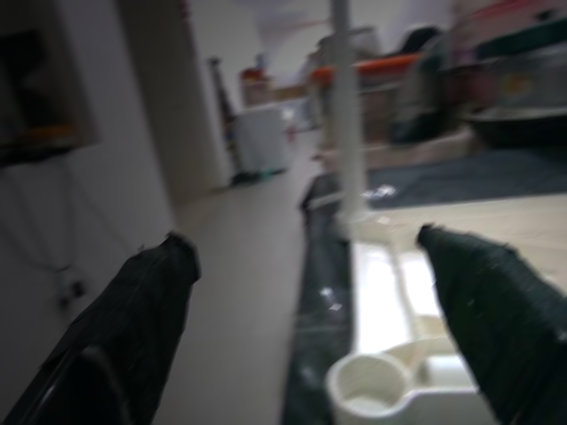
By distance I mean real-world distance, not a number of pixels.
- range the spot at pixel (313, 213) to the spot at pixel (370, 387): 47 cm
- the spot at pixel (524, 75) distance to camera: 90 cm
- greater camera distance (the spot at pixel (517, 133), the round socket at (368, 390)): the spot at pixel (517, 133)
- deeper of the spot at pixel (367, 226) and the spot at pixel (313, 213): the spot at pixel (313, 213)
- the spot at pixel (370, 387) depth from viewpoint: 25 cm
